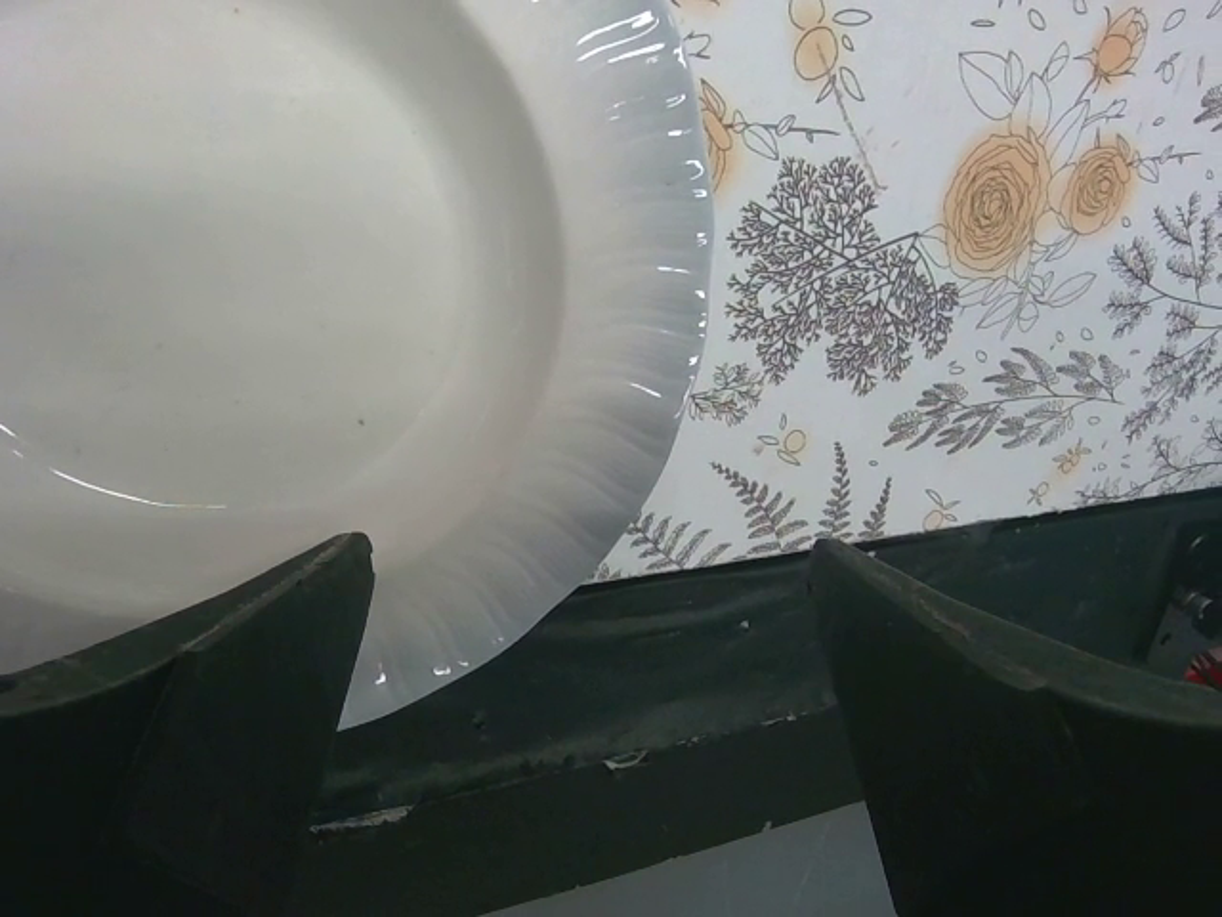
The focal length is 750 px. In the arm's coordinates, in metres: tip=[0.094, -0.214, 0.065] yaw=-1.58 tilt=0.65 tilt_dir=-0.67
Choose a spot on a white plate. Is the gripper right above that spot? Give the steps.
White plate: at (358, 262)
Spot straight below the gripper: (564, 529)
Error right in the picture ~ -0.033 m
Error up in the picture ~ 0.054 m
Picture right, in the arm's axes = (cos(yaw), sin(yaw)) = (cos(-1.58), sin(-1.58)) = (-0.009, -1.000)
Picture up, in the arm's axes = (-sin(yaw), cos(yaw)) = (1.000, -0.009)
Move = error right * picture right + error up * picture up = -0.033 * (-0.009, -1.000) + 0.054 * (1.000, -0.009) = (0.054, 0.033) m
New position = tip + move = (0.094, -0.214) + (0.054, 0.033) = (0.148, -0.181) m
Distance to move = sqrt(0.054**2 + 0.033**2) = 0.063 m
Lined up (within 0.02 m)? 0.063 >= 0.02, so no
